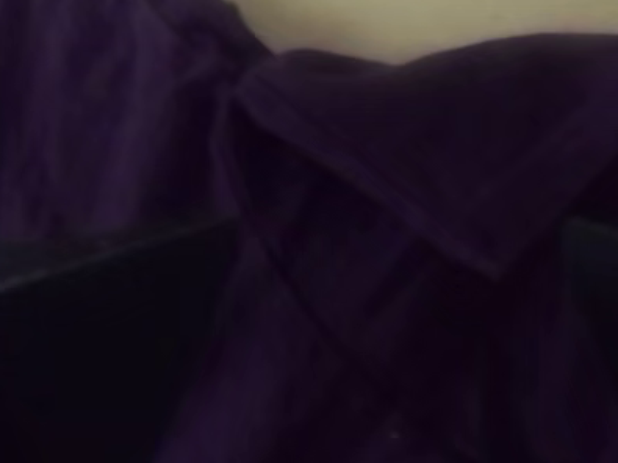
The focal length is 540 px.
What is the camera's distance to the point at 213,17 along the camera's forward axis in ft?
0.610

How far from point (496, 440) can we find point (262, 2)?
0.178 meters

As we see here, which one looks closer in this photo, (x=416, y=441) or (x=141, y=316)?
(x=141, y=316)

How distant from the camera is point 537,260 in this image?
15.4 centimetres

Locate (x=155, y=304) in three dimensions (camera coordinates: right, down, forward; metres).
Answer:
(-0.024, 0.012, 0.083)

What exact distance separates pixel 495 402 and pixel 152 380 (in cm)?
11.1

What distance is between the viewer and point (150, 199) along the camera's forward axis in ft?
0.597

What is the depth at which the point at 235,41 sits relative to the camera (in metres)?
0.183

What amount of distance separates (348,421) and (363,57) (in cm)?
12.3

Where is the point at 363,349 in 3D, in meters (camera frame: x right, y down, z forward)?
(0.015, 0.036, 0.161)

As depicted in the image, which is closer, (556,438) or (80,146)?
(556,438)

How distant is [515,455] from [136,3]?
21.4 cm

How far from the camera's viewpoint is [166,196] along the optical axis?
7.11 inches

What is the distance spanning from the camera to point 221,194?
0.581 ft

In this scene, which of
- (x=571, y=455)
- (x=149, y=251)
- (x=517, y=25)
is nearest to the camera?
(x=149, y=251)

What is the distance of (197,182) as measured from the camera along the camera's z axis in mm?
179

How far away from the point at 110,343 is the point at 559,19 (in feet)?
0.584

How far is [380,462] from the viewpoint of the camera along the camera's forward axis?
0.158 m

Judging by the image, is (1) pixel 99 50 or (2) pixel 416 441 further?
(1) pixel 99 50

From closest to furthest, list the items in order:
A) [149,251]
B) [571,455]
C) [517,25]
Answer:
1. [149,251]
2. [571,455]
3. [517,25]

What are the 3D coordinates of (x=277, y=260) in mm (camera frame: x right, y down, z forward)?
(-10, 9, 171)

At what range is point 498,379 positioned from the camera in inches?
6.14

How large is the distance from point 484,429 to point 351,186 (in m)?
0.088
